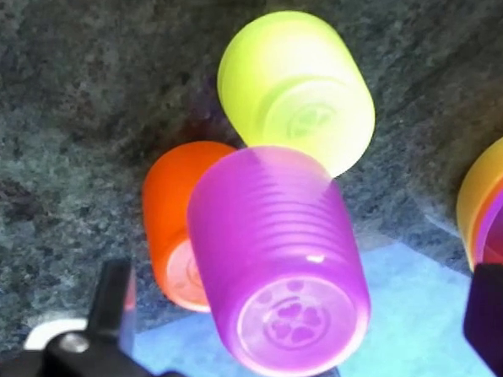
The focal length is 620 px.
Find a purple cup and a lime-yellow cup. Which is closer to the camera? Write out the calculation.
Purple cup: at (274, 227), depth ≈ 23.1 cm
Lime-yellow cup: at (291, 74), depth ≈ 27.7 cm
Depths: 23.1 < 27.7
Closer: purple cup
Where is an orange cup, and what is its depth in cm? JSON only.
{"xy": [173, 201], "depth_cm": 32.8}
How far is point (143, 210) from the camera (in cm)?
36.2
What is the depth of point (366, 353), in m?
0.452
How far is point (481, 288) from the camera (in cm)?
15.3
